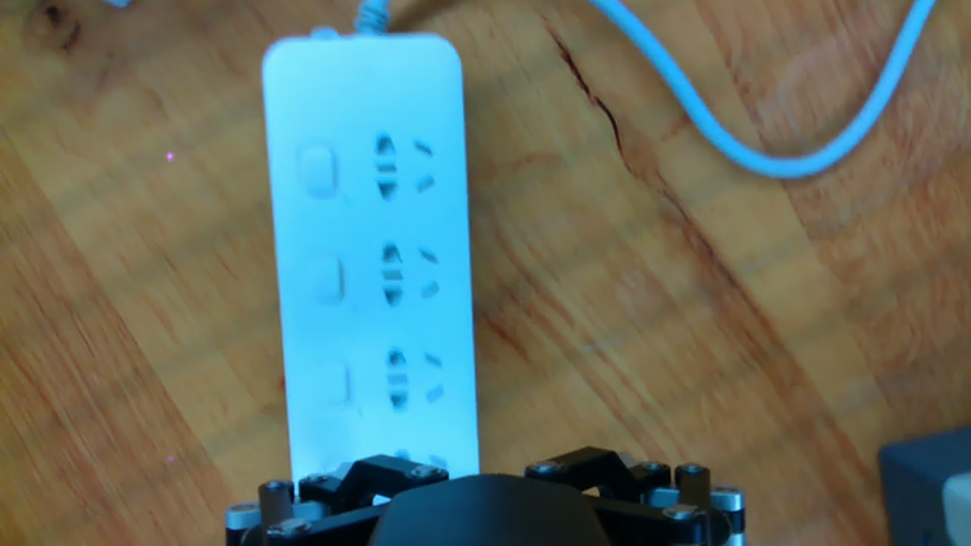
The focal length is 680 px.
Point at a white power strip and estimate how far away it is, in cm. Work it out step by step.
Location: (361, 91)
Edge pixels: (278, 259), (468, 250)
Span in the image = sqrt((468 - 278)^2 + (259 - 250)^2) = 190 px
Actual span ≈ 7.2 cm
Depth = focal length * actual span / span in the image = 680 * 7.2 / 190 = 25.8 cm
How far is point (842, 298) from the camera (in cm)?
30.8
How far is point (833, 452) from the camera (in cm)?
31.6
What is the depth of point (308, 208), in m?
0.26
